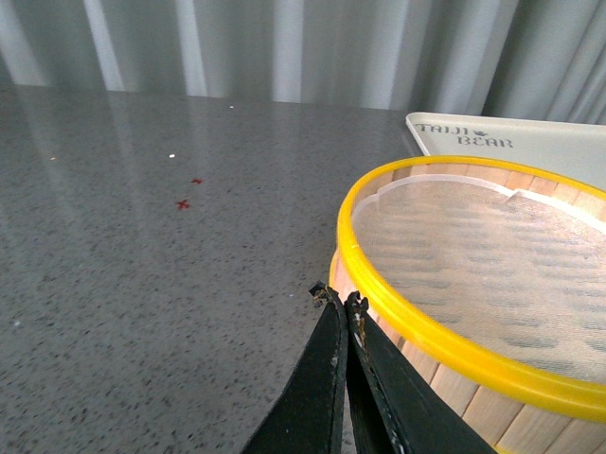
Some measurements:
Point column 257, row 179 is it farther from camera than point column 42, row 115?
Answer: no
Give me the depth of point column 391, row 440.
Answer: ~0.061 m
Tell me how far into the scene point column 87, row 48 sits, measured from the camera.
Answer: ~0.605 m
